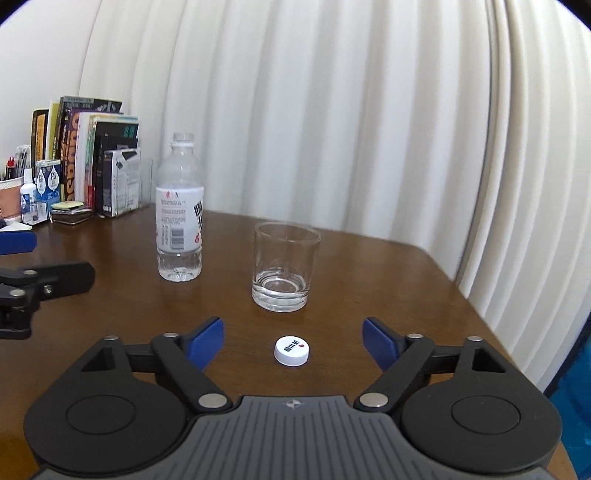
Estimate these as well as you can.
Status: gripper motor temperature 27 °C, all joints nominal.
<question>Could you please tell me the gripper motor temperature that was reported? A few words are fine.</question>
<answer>27 °C</answer>
<question>What does the white cap at pixel [291, 350] measure across in inches? Roughly is fine. Leave out the unit.</question>
<answer>1</answer>
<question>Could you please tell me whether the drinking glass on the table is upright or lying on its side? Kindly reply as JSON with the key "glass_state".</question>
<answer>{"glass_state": "upright"}</answer>
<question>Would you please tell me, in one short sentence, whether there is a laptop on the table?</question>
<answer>No, there is no laptop on the table.</answer>
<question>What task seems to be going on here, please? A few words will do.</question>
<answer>Possibly picking up the bottle cap</answer>
